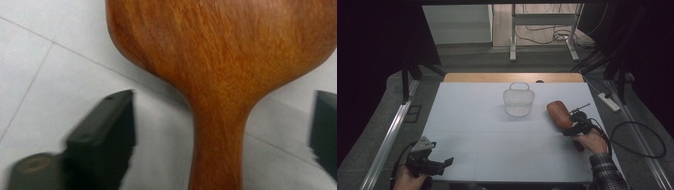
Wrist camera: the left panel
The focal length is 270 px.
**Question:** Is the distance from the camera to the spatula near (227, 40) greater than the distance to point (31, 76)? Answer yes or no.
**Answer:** No.

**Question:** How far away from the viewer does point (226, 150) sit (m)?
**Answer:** Its depth is about 0.081 m.

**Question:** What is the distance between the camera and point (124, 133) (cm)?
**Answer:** It's about 8.5 cm away.

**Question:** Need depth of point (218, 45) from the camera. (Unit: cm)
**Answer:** 7.1 cm, roughly.

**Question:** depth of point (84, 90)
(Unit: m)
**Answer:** Its depth is about 0.126 m.

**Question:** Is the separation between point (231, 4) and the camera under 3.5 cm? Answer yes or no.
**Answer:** No.

